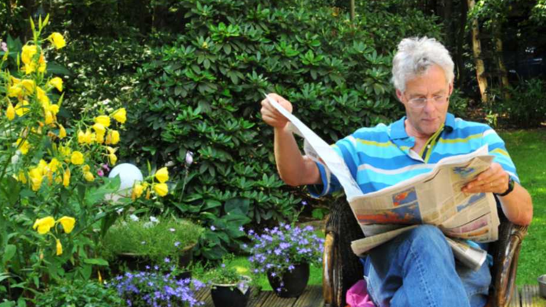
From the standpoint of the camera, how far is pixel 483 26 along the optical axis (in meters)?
12.1

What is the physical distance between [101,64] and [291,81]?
1842 mm

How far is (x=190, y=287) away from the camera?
10.9 feet

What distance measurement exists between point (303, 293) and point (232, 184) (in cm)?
121

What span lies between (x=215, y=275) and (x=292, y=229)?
1.59 ft

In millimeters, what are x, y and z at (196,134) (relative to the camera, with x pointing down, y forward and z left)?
(-121, 4740, 488)

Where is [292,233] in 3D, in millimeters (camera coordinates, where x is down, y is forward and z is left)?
(389, 3607, -95)

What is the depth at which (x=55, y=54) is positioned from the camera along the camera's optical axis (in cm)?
634

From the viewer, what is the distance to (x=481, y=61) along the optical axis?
11997 millimetres

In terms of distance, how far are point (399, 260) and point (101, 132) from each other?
1.02 meters

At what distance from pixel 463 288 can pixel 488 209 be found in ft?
0.83

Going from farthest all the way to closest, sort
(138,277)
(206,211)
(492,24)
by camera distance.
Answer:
1. (492,24)
2. (206,211)
3. (138,277)

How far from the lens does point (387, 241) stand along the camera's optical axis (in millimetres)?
2197

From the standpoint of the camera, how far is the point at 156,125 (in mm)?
4733

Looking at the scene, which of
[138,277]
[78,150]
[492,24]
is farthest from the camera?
[492,24]

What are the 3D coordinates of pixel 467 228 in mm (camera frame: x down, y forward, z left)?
(219, 2163, -570)

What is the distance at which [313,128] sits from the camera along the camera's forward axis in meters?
4.98

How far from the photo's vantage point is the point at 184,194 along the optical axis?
462cm

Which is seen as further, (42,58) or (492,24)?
(492,24)

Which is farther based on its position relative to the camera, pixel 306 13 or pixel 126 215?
pixel 306 13

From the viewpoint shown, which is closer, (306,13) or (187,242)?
(187,242)

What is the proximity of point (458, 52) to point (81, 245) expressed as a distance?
29.0ft

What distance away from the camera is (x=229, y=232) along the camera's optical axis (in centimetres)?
440
